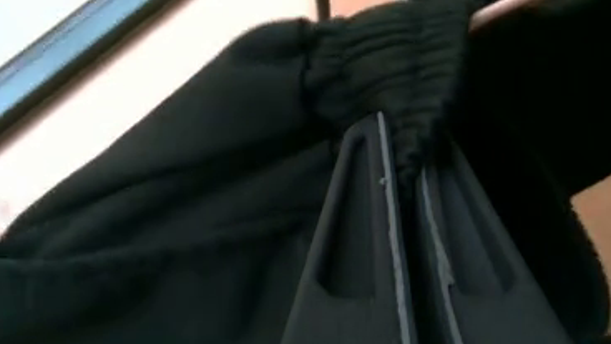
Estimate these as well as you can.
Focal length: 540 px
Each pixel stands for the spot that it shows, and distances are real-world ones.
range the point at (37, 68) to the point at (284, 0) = 0.59 metres
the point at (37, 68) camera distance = 1.27 metres
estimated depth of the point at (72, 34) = 1.29 metres
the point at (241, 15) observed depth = 1.33 metres
